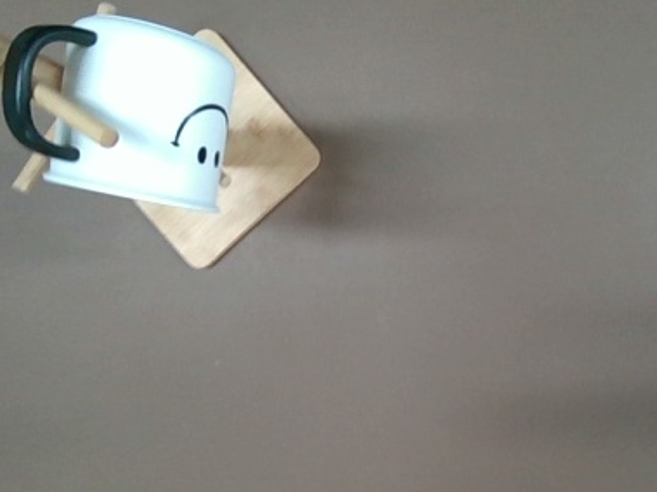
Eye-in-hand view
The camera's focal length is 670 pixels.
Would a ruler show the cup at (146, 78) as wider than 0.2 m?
No
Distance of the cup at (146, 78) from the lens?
33 cm
